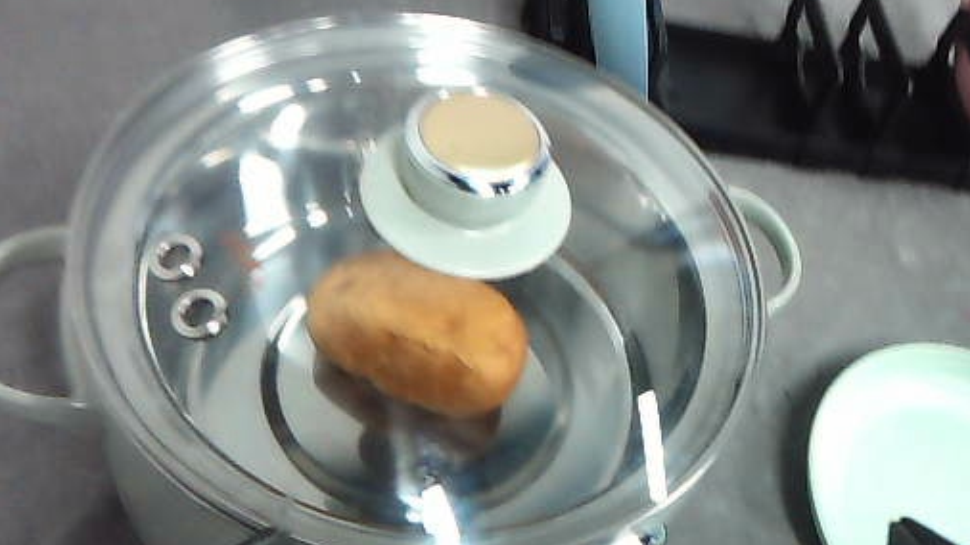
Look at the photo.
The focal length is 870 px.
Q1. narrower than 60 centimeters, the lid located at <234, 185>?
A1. yes

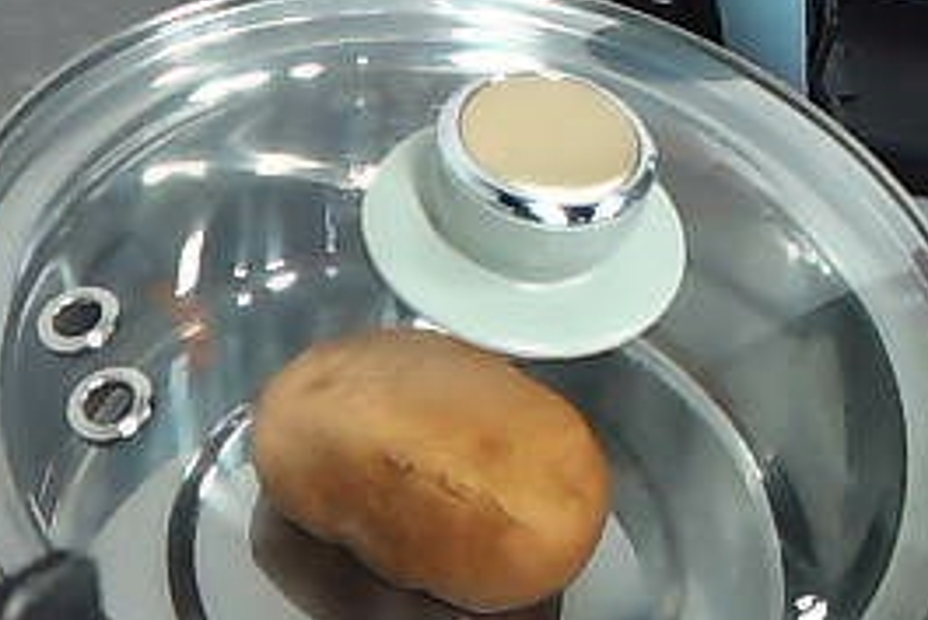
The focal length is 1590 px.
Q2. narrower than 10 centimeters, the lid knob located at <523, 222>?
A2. yes

